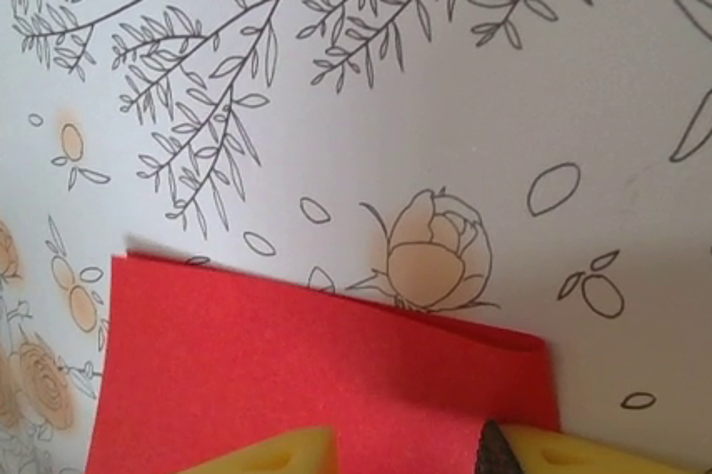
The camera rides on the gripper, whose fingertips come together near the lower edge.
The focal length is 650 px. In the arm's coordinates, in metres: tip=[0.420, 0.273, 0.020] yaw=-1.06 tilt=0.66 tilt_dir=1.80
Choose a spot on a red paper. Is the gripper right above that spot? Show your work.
Red paper: pixel (225, 359)
Spot straight below the gripper: (435, 437)
Error right in the picture ≈ -0.047 m
Error up in the picture ≈ -0.001 m
Picture right, in the arm's axes = (cos(yaw), sin(yaw)) = (cos(-1.06), sin(-1.06)) = (0.489, -0.872)
Picture up, in the arm's axes = (-sin(yaw), cos(yaw)) = (0.872, 0.489)
Move = error right × picture right + error up × picture up = -0.047 × (0.489, -0.872) + (-0.001) × (0.872, 0.489) = (-0.024, 0.040) m
Goal = tip + move = (0.420, 0.273) + (-0.024, 0.040) = (0.396, 0.313) m
Distance to move = √((-0.024)² + 0.040²) = 0.047 m
Lined up (within 0.02 m)? 0.047 ≥ 0.02, so no
